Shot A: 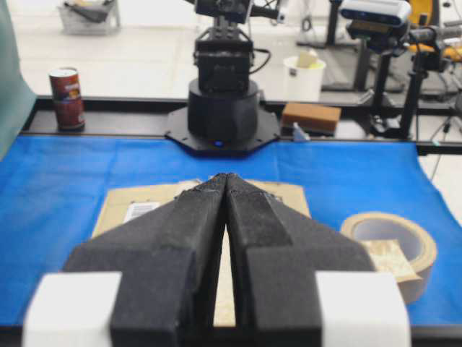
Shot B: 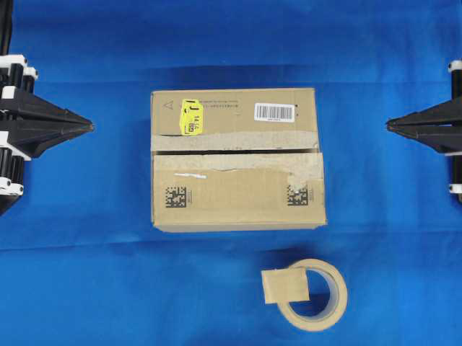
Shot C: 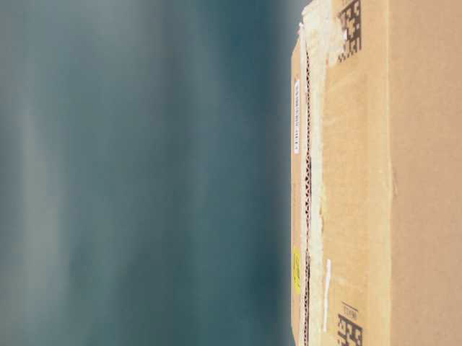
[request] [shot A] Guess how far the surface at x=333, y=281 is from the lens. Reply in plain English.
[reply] The camera sees the surface at x=333, y=281 at a depth of 6.7 centimetres.
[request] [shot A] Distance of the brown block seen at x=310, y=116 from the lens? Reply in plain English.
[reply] The camera depth at the brown block seen at x=310, y=116 is 81.3 centimetres.
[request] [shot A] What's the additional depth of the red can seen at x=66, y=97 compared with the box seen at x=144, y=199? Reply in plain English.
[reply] The front-to-back separation from the box seen at x=144, y=199 back to the red can seen at x=66, y=97 is 35.5 centimetres.
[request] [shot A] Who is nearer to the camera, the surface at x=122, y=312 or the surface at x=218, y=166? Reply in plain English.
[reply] Depth-wise, of the surface at x=122, y=312 and the surface at x=218, y=166, the nearer is the surface at x=122, y=312.
